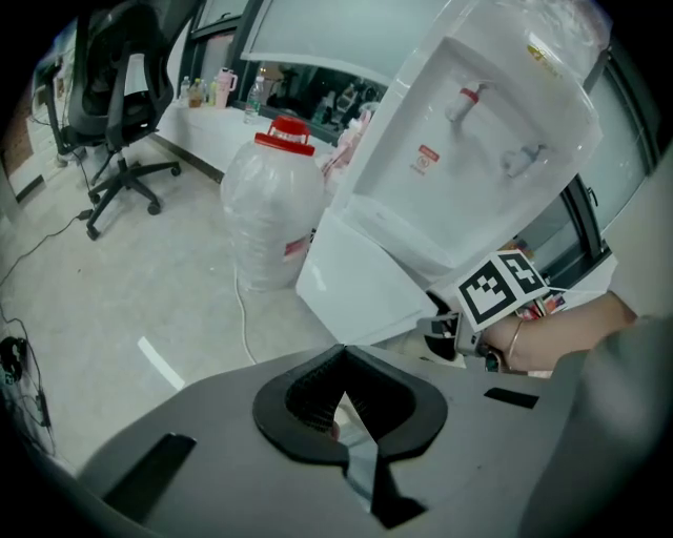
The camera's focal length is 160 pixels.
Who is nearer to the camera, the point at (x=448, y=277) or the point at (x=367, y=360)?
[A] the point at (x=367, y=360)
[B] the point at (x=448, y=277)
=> A
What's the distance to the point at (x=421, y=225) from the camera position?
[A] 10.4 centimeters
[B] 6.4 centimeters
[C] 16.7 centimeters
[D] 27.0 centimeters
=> D
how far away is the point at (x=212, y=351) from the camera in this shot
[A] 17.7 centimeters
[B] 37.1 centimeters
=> B
